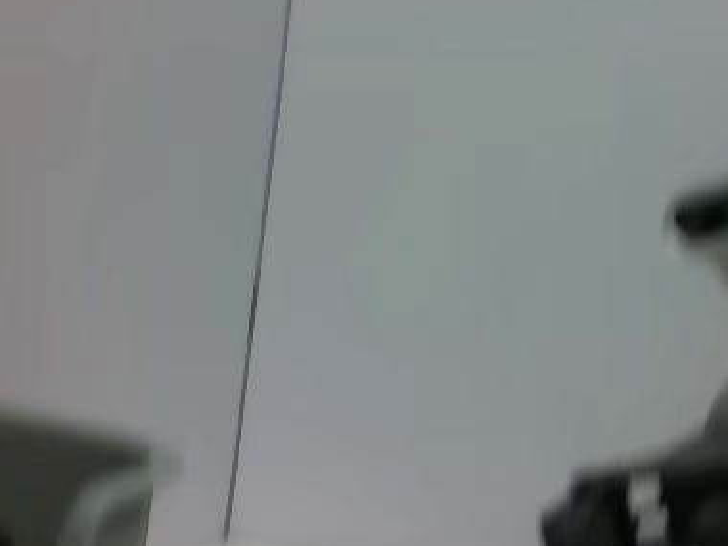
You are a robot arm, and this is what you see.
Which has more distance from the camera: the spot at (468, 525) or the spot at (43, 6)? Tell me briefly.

Looks like the spot at (468, 525).

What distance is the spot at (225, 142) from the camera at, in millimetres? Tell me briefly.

About 862 millimetres.

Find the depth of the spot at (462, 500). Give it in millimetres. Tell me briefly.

905 millimetres or so.

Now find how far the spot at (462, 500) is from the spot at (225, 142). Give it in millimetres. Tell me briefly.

I get 329 millimetres.

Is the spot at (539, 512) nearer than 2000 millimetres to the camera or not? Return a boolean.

true

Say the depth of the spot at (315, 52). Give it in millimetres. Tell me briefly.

Estimated at 923 millimetres.

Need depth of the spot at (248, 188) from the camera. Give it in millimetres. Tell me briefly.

Close to 906 millimetres.

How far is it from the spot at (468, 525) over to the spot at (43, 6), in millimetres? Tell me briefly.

Approximately 498 millimetres.

